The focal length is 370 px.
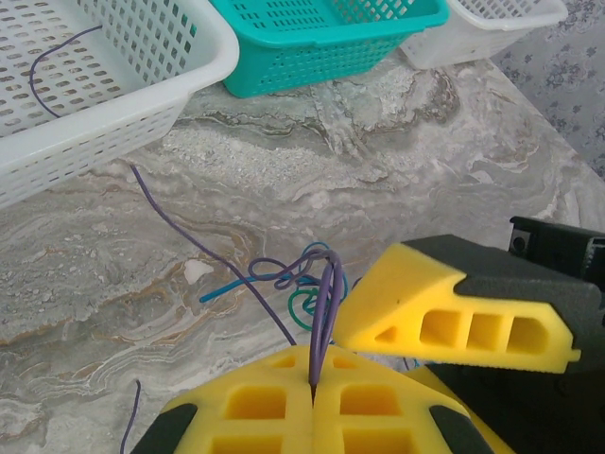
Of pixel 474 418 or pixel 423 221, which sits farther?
pixel 423 221

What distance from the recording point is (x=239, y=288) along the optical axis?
28.9 cm

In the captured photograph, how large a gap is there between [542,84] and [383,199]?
452 millimetres

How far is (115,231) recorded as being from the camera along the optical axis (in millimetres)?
273

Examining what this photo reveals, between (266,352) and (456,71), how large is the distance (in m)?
0.484

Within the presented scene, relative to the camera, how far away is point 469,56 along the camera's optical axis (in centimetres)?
52.2

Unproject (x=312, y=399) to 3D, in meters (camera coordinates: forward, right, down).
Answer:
(0.066, 0.001, 0.031)

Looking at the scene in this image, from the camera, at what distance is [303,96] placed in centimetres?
40.3

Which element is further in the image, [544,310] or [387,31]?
[387,31]

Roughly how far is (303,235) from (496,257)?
225 millimetres

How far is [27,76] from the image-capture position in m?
0.291

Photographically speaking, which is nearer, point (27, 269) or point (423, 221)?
point (27, 269)

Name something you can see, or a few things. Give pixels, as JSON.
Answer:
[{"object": "purple cable", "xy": [326, 288]}]

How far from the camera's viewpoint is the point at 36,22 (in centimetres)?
31.5

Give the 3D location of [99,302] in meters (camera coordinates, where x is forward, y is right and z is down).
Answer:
(0.250, -0.141, 0.051)

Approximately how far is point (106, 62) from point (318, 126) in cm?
20.3

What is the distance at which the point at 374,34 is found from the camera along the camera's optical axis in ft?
1.042

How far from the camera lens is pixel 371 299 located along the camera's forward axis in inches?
4.25
